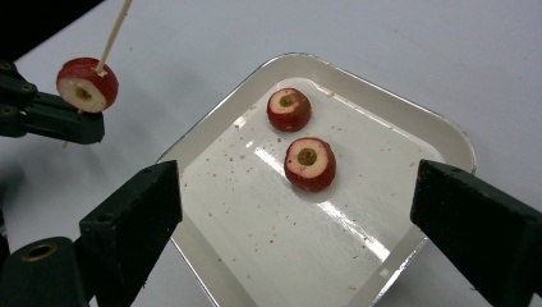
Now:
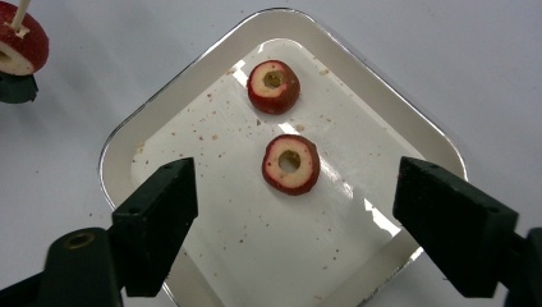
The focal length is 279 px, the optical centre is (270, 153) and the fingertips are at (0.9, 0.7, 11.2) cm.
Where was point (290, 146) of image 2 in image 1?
[306, 145]
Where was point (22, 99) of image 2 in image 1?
[92, 139]
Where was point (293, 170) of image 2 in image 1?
[311, 164]
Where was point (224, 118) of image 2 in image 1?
[250, 141]
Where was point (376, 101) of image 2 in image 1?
[378, 107]
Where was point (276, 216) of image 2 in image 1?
[302, 215]
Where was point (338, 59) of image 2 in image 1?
[339, 81]
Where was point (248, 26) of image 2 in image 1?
[265, 70]
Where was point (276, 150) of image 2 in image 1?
[295, 149]
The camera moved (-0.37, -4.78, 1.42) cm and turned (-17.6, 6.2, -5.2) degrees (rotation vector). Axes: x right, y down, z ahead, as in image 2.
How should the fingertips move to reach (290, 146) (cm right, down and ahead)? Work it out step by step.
Match in image 1: (306, 145)
Lens distortion: small
Corrected for the turn = (306, 145) rotated by (17.6, -6.2, 5.2) degrees = (281, 58)
Parallax in y = 58 - 146 = -88 px
Pixels from centre = 58 - 153 = -95 px
Depth = (focal length · move down - pixels from centre · move ahead) / parallax = (279 · (-4.78) - (-95) · 1.42) / (-88) = (-1333.62 - (-134.9)) / (-88) = -1198.72 / (-88) = 13.6 cm
Right of the camera = (x - centre x) · depth / focal length = (290 - 270) · 13.6 / 279 = 1.0 cm
Down from the camera = (y - centre y) · depth / focal length = (146 - 153) · 13.6 / 279 = -0.3 cm
From the fingertips = (right, down, depth) - fingertips = (1.0, -0.3, 13.6) - (0.9, 0.7, 11.2) = (0.1, -1.0, 2.4) cm
Would the fingertips close on that exact spot? no
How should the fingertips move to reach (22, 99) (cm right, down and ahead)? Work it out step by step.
Match in image 1: (92, 139)
Lens distortion: small
Corrected for the turn = (92, 139) rotated by (17.6, -6.2, 5.2) degrees = (36, 23)
Parallax in y = 23 - 99 = -76 px
Pixels from centre = 23 - 153 = -130 px
Depth = (focal length · move down - pixels from centre · move ahead) / parallax = (279 · (-4.78) - (-130) · 1.42) / (-76) = (-1333.62 - (-184.6)) / (-76) = -1149.02 / (-76) = 15.1 cm
Right of the camera ≈ -13.6 cm
Down from the camera ≈ -2.9 cm
From the fingertips = (right, down, depth) - fingertips = (-13.6, -2.9, 15.1) - (0.9, 0.7, 11.2) = (-14.5, -3.6, 3.9) cm
Would the fingertips close on that exact spot? no
